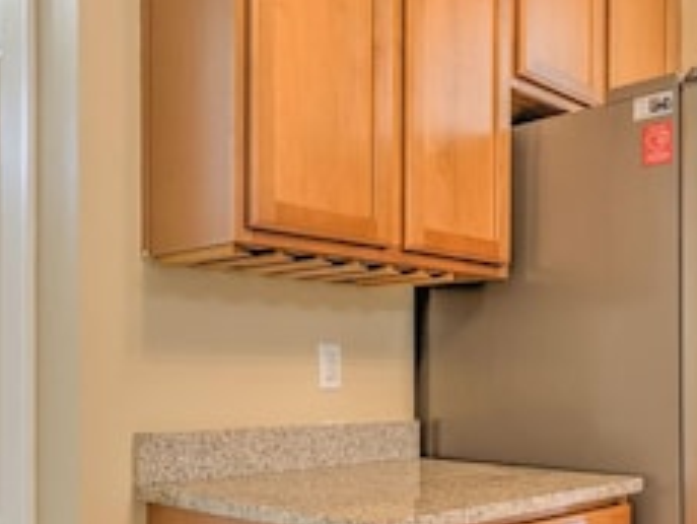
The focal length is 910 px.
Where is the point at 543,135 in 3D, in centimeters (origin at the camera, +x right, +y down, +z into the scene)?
(49, -31, 240)

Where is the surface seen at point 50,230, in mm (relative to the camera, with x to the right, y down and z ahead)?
(-623, -59, 1883)

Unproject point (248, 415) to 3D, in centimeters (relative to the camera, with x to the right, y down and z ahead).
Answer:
(-24, 36, 208)

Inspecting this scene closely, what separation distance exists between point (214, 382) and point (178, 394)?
107mm

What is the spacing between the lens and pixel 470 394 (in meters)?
2.45

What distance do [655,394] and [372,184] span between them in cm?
82

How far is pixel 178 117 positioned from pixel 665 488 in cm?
136

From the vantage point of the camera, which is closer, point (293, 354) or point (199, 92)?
point (199, 92)

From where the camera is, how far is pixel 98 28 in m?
1.89

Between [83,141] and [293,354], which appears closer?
[83,141]

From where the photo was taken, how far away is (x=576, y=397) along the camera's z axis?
7.35ft

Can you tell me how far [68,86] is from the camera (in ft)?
6.12

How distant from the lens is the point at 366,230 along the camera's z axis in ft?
6.44

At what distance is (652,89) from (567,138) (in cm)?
24

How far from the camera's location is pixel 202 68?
1832 millimetres

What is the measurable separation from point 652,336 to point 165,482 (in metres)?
1.15

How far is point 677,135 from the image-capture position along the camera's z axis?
2140 mm

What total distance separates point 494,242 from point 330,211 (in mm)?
572

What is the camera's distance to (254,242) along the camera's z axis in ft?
5.76

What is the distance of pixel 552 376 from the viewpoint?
2292 millimetres
